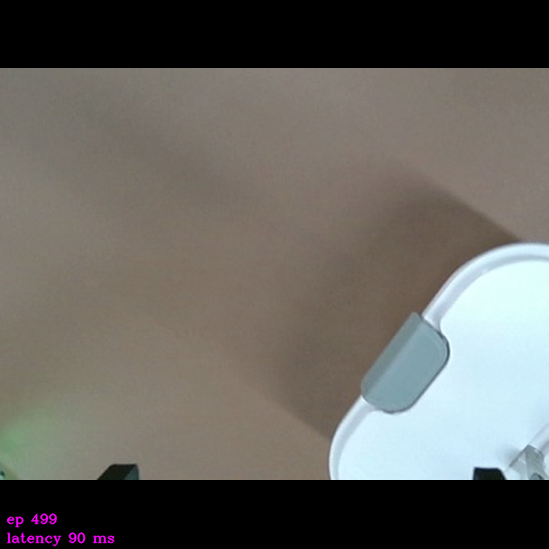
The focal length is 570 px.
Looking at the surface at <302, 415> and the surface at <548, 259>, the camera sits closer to the surface at <548, 259>.
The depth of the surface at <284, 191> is 51.0 cm.
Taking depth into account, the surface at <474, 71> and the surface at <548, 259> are 20.3 cm apart.
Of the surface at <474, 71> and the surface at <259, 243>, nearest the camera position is the surface at <474, 71>.
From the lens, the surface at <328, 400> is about 54.2 cm away.
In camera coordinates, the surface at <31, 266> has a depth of 59.1 cm.
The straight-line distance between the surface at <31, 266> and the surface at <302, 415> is 30.7 cm.
